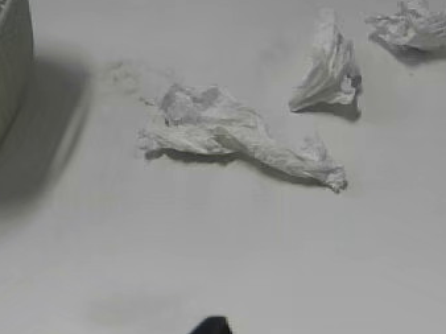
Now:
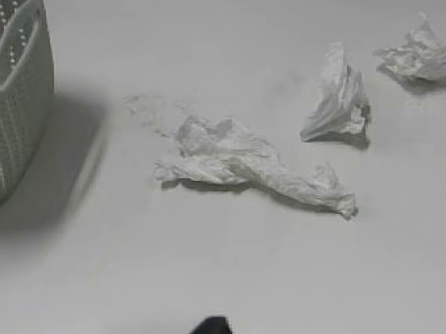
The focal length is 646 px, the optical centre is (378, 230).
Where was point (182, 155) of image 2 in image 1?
[167, 124]
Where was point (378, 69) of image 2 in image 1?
[369, 37]
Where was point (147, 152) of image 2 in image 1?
[130, 121]
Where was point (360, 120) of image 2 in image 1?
[351, 91]
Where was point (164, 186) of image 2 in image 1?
[147, 157]
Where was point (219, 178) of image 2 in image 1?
[205, 149]
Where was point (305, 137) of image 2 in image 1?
[294, 108]
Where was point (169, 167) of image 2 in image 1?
[153, 136]
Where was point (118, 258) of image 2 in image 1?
[100, 230]
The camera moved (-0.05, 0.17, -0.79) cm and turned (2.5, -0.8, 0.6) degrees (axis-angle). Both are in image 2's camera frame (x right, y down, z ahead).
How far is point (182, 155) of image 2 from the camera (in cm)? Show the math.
Same point in image 1: (167, 124)
Lens distortion: small
Corrected for the turn = (167, 124) rotated by (-2.5, 0.8, -0.6) degrees = (177, 155)
Parallax in x = 177 - 182 = -5 px, too small to triangulate
Estimated depth ≈ 43.0 cm
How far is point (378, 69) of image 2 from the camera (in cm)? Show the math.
Same point in image 1: (369, 37)
Lens distortion: small
Corrected for the turn = (369, 37) rotated by (-2.5, 0.8, -0.6) degrees = (376, 67)
Parallax in x = 376 - 378 = -2 px, too small to triangulate
Estimated depth ≈ 51.1 cm
